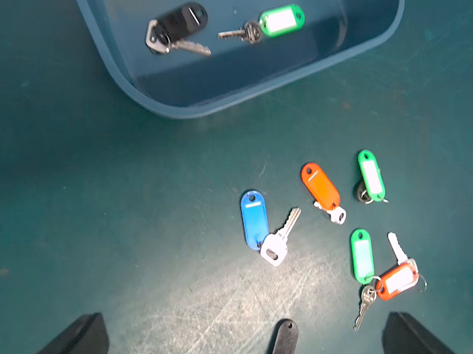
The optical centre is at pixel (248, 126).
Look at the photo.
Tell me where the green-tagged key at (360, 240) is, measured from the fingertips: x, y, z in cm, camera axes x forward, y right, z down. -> [19.1, 11.1, 3.8]
